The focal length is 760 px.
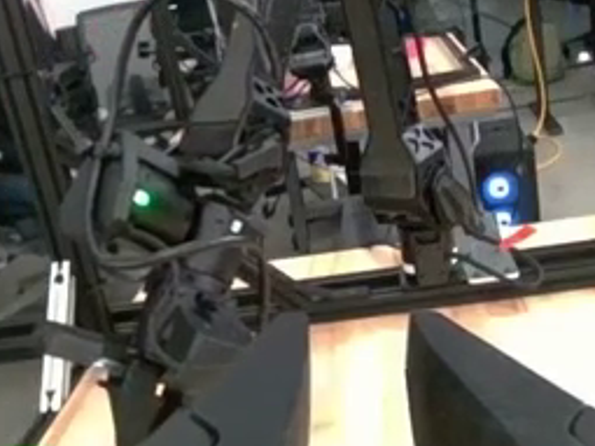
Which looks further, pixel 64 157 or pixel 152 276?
pixel 64 157

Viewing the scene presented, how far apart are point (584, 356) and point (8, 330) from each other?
609 millimetres

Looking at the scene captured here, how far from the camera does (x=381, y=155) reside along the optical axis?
70.1 centimetres

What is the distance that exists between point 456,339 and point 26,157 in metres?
0.71

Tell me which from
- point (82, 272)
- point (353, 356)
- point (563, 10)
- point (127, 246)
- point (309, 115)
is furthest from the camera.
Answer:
point (563, 10)

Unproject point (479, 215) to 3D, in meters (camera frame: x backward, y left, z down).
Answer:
(-0.766, -0.184, -0.007)

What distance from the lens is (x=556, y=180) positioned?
3.26m

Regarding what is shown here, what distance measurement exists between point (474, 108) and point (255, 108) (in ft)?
3.82

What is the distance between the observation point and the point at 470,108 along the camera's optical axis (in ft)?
5.31

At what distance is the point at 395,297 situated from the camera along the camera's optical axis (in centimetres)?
76.4

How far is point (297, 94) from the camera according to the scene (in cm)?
178.1

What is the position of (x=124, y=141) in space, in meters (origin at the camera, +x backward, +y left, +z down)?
(-0.485, 0.110, -0.052)

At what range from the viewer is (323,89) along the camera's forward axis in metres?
1.71

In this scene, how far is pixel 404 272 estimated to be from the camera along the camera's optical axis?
0.78m

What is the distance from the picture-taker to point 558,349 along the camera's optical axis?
0.65m

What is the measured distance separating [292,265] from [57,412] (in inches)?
13.36

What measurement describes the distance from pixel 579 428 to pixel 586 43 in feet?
14.80

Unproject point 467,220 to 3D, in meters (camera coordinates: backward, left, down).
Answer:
(-0.741, -0.166, -0.003)

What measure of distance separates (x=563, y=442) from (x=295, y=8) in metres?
0.54

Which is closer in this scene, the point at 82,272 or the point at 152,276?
the point at 152,276

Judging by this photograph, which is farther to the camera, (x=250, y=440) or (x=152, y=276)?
(x=152, y=276)

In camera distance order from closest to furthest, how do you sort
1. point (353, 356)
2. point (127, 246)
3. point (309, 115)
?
point (127, 246) → point (353, 356) → point (309, 115)

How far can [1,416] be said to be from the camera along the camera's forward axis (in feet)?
2.60
